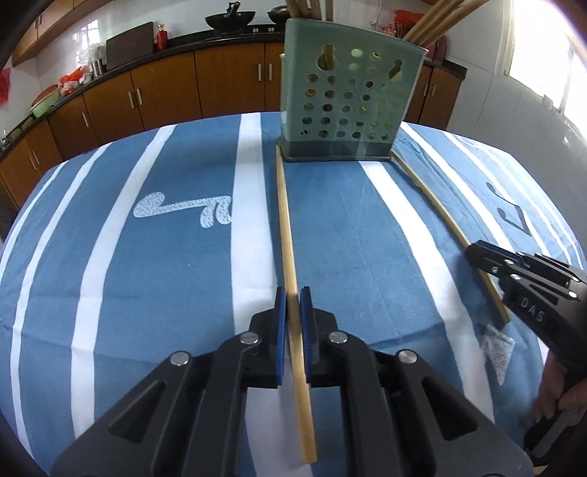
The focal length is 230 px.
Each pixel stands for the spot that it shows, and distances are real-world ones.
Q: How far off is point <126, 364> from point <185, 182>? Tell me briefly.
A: I'd say 170 mm.
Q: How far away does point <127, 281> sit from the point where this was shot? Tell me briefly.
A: 130 mm or so.
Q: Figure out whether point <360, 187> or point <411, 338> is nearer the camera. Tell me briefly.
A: I'd say point <411, 338>.
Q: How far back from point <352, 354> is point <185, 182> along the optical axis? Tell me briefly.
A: My estimate is 132 mm.
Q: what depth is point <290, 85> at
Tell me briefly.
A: Close to 162 mm.
